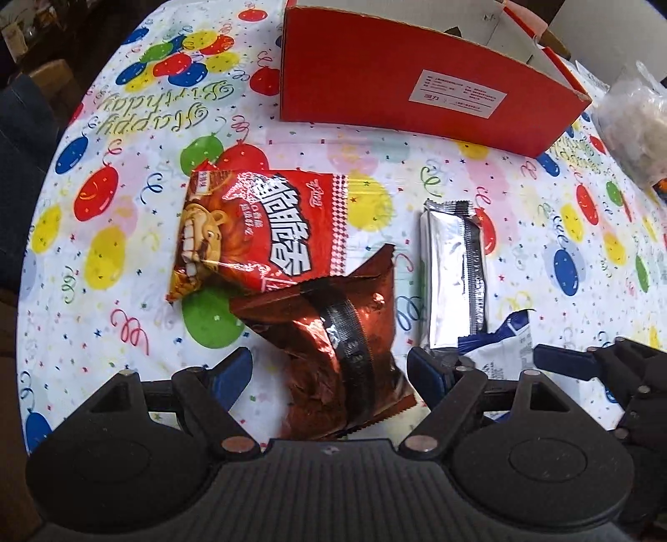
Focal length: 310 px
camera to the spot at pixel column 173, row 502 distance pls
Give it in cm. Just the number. 3.9
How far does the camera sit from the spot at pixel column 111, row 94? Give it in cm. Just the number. 23.4
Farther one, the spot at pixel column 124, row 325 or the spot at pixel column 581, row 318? spot at pixel column 581, row 318
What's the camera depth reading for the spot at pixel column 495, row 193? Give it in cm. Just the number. 24.7
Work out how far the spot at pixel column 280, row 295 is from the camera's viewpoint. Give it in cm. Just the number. 13.4
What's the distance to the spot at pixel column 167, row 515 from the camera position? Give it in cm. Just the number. 3.6
